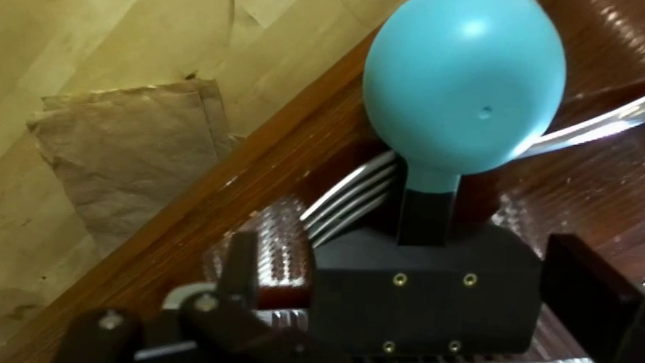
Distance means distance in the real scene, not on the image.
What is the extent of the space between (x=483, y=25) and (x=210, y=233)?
0.16m

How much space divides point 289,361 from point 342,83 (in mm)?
155

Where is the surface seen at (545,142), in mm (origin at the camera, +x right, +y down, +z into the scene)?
(92, -16, 225)

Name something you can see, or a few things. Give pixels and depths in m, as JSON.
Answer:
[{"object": "blue-and-black scoop", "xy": [458, 96], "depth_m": 0.178}]

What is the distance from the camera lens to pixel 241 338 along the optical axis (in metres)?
0.10

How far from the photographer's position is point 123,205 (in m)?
0.44

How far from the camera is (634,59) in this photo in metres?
0.22

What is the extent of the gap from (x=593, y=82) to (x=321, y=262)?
13.3 centimetres

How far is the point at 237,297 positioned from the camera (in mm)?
122

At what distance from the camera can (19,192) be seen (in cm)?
42.6

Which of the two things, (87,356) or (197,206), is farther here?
(197,206)

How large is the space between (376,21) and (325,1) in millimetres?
37

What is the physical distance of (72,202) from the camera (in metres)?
0.44

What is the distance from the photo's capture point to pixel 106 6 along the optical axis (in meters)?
0.33

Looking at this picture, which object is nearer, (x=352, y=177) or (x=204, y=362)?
(x=204, y=362)

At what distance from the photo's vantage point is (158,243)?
0.902 feet

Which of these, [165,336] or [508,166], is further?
[508,166]

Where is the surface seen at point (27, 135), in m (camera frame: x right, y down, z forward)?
(-0.221, -0.035, 0.390)
